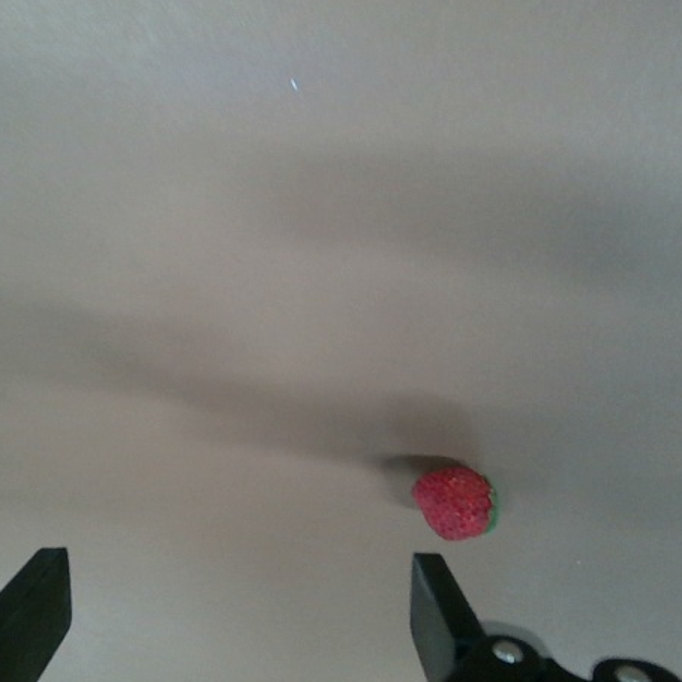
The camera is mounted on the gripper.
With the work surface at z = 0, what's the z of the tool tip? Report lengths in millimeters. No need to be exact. 104mm
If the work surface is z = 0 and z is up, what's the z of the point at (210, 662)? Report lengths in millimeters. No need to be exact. 0mm
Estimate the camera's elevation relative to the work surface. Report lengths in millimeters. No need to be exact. 227mm
